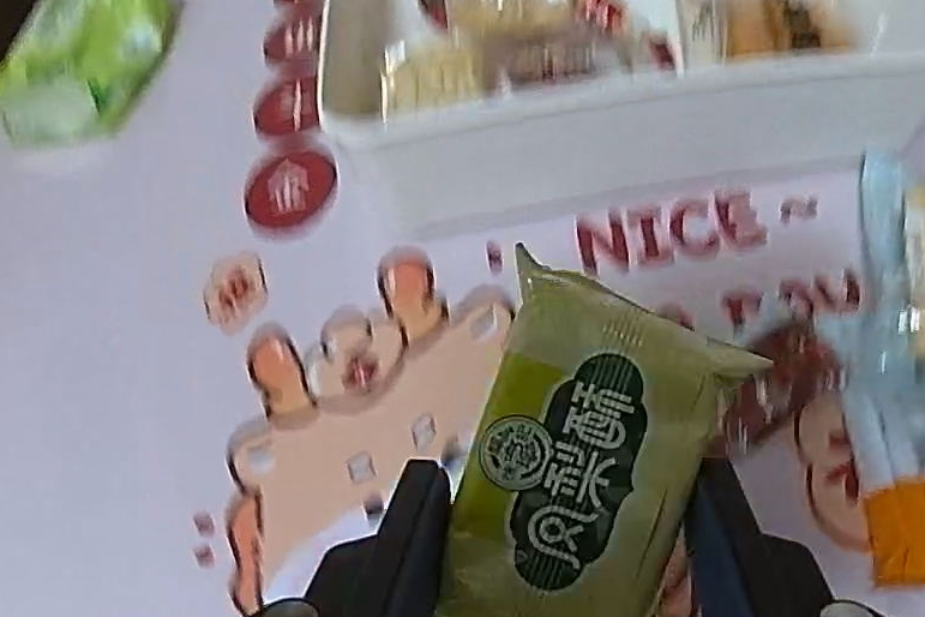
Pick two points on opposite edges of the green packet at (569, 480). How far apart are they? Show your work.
True size ≈ 3.4 cm
Edges: (473, 450), (681, 515)
Apparent size = √((681 - 473)² + (515 - 450)²) = 218 px
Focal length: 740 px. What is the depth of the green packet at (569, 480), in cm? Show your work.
Depth = focal length × true size / apparent size = 740 × 3.4 / 218 = 11.5 cm
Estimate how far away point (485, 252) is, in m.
0.36
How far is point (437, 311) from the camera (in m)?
0.34
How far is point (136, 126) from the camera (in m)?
0.42
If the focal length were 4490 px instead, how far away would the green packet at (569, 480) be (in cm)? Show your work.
Depth = focal length × true size / apparent size = 4490 × 3.4 / 218 = 70.0 cm
